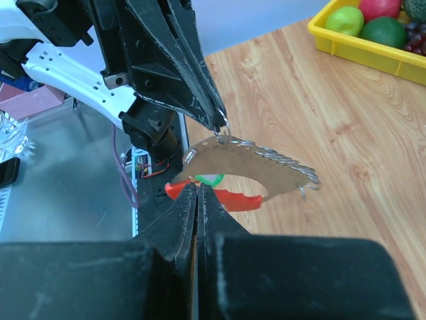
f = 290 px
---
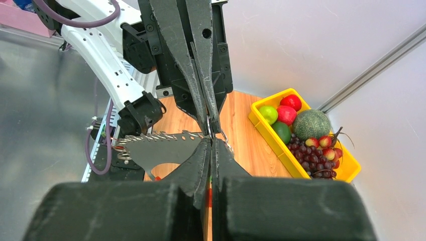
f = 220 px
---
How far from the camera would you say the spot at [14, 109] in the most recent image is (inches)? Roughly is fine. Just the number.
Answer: 20
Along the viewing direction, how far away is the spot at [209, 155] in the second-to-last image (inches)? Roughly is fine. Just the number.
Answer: 8
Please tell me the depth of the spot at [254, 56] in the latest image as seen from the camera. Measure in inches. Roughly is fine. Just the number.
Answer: 29
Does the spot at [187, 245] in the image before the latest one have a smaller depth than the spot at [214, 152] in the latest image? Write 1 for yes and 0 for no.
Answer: 1
